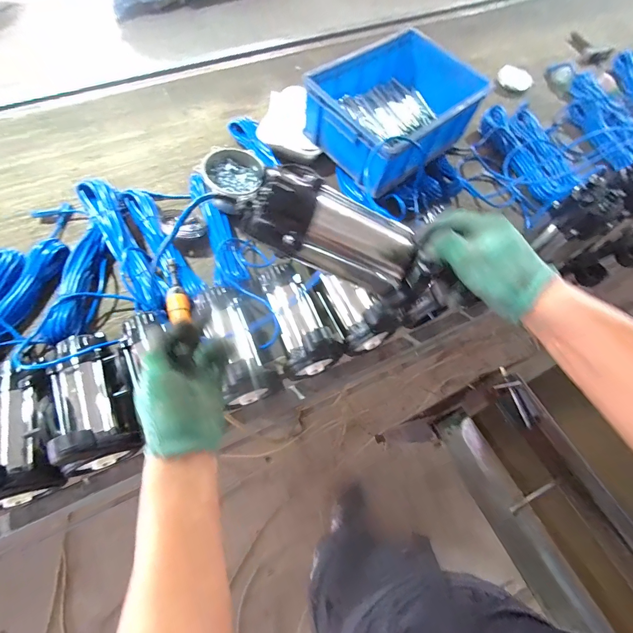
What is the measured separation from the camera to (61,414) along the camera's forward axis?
1.794 feet

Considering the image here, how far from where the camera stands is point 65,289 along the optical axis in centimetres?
66.7

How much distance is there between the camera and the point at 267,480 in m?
1.305

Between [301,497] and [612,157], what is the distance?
62.00 inches

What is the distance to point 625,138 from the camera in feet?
3.125

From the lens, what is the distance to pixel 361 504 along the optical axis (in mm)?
1250

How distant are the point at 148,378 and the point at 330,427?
1117mm

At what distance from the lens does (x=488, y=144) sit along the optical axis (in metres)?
0.959

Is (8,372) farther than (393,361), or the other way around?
(393,361)

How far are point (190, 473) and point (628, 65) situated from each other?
1.810 m

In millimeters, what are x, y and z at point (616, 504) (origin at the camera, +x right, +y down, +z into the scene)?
(537, 337, 571)

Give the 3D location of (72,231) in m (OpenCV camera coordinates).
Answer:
(-0.613, -0.215, 0.802)

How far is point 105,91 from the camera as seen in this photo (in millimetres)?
1087

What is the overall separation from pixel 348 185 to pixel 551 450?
74.8 cm

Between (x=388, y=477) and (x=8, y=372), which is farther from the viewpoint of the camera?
(x=388, y=477)

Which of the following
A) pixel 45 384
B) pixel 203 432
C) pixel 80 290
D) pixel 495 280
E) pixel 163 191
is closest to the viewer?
pixel 495 280

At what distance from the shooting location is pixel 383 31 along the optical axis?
1.112m

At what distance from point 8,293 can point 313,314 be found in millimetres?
654

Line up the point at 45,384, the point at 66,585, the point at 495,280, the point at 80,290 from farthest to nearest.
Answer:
the point at 66,585, the point at 80,290, the point at 45,384, the point at 495,280

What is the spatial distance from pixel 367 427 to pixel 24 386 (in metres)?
1.138

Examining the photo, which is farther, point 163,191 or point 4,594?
point 4,594

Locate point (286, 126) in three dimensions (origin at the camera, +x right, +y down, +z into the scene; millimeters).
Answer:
(-84, -532, 891)

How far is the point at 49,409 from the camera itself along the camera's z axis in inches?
21.10
